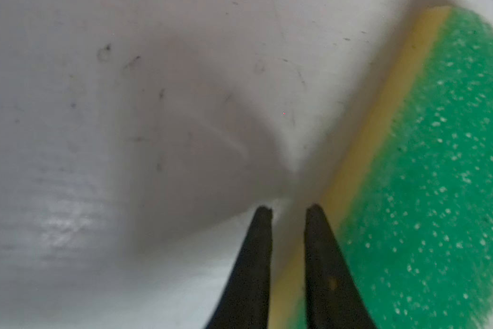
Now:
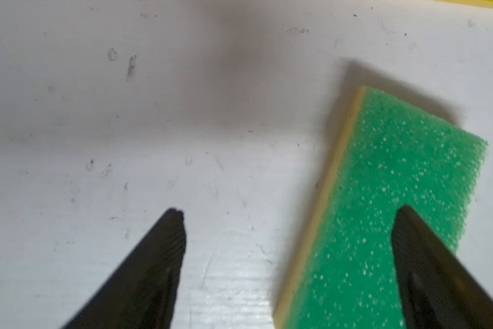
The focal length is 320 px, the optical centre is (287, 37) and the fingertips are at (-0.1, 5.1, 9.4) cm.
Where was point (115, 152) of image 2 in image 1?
[147, 38]
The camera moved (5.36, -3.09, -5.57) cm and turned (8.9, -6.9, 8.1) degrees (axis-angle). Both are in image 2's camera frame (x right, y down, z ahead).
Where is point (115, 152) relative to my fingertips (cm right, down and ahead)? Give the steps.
Match in image 1: (147, 38)
Lens distortion: small
Corrected for the turn = (147, 38) rotated by (-8.9, 6.9, -8.1) degrees = (194, 104)
Disparity in x = 194 - 115 = 79 px
Pixels from centre = 194 - 287 = -93 px
Depth = (focal length * move right - pixels from centre * move ahead) / disparity = (320 * 5.36 - (-93) * (-5.57)) / 79 = (1715.2 - 518.01) / 79 = 1197.19 / 79 = 15.2 cm
Right of the camera: about -8.2 cm
Down from the camera: about 5.1 cm
From the fingertips = (right, down, depth) - fingertips = (-8.2, 5.1, 15.2) - (-0.1, 5.1, 9.4) = (-8.1, 0.0, 5.8) cm
Between the fingers? no
